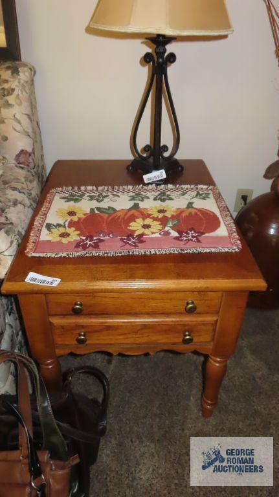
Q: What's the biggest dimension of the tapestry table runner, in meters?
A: 0.495
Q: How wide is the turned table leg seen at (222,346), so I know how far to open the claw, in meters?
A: 0.053
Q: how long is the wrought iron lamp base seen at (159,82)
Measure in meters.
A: 0.395
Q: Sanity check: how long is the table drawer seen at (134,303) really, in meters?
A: 0.391
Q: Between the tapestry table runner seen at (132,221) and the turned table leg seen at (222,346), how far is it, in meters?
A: 0.380
